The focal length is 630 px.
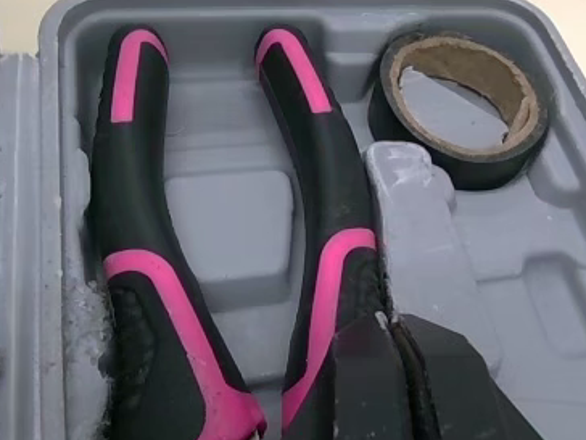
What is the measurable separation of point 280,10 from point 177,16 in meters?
0.023

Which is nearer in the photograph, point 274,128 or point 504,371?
point 504,371

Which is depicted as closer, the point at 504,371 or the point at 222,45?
the point at 504,371

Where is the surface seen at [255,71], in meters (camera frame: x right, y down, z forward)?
(-0.009, -0.034, 0.149)

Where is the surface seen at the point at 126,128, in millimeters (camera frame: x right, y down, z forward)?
(-31, -17, 123)

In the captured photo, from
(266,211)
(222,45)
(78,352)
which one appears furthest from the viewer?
(222,45)

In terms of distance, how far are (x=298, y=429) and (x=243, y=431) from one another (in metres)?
0.023

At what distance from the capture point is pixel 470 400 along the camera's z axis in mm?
67

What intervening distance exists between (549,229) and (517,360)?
0.033 m

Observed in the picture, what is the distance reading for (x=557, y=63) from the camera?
0.148m

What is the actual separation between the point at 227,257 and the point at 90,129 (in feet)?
0.132

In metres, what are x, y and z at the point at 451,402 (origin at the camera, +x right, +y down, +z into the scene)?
(0.017, 0.020, 0.067)

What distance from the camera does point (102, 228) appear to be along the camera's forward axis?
0.114 meters

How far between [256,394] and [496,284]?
2.04 inches

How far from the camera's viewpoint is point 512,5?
6.08 inches

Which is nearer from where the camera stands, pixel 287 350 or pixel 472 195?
pixel 287 350

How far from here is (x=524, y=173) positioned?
0.458 feet

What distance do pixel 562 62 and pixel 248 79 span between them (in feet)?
0.241

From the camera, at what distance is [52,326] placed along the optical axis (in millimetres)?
102

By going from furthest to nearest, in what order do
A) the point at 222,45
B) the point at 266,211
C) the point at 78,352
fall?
the point at 222,45 > the point at 266,211 > the point at 78,352

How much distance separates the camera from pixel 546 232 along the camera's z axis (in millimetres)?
129

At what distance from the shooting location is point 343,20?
148mm

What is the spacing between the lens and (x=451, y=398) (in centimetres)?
6.7
